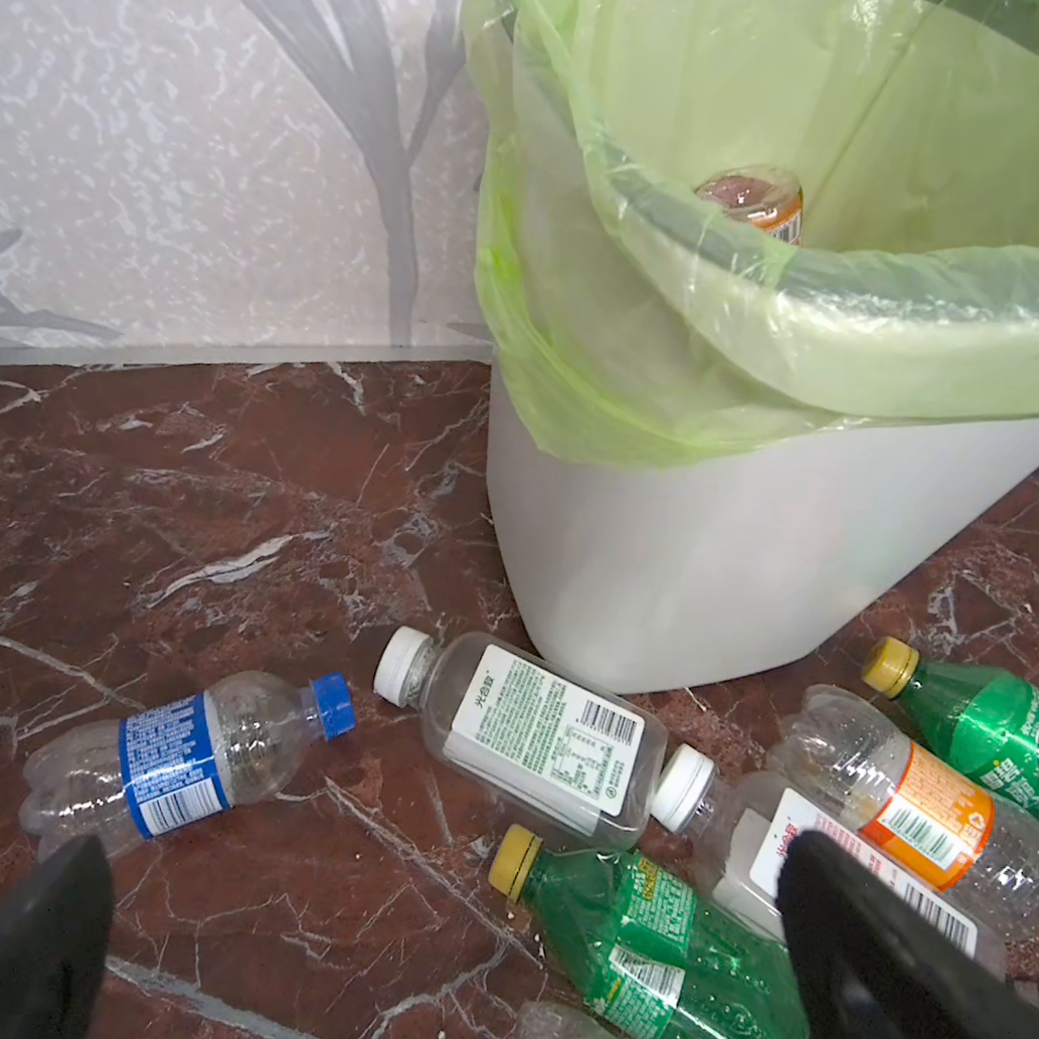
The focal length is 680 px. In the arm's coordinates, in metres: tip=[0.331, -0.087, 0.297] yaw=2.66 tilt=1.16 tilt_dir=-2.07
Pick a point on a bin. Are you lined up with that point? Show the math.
Bin: at (738, 559)
Where the gripper would land if lowered vertically: (404, 1035)
Error right in the picture ≈ 0.125 m
Error up in the picture ≈ 0.132 m
Picture right, in the arm's axes = (cos(yaw), sin(yaw)) = (cos(2.66), sin(2.66)) = (-0.886, 0.463)
Picture up, in the arm's axes = (-sin(yaw), cos(yaw)) = (-0.463, -0.886)
Move = error right · picture right + error up · picture up = 0.125 · (-0.886, 0.463) + 0.132 · (-0.463, -0.886) = (-0.172, -0.059) m
Goal = tip + move = (0.331, -0.087) + (-0.172, -0.059) = (0.159, -0.146) m
Distance to move = √((-0.172)² + (-0.059)²) = 0.182 m
Lined up (within 0.02 m)? 0.182 ≥ 0.02, so no
